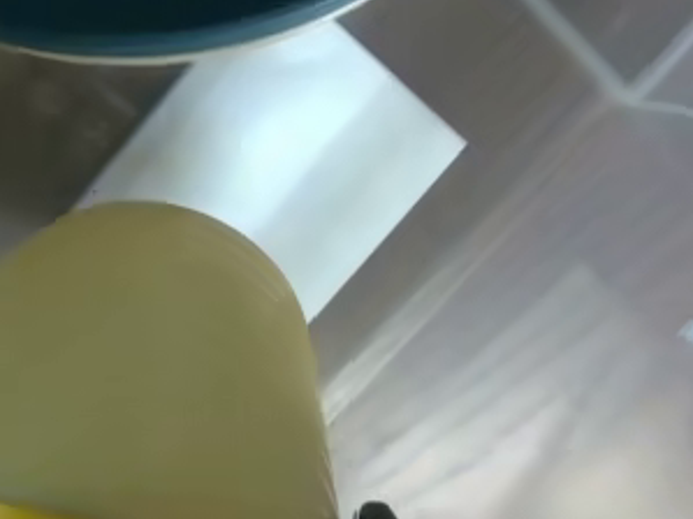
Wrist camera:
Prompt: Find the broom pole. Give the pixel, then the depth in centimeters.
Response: Not in frame.

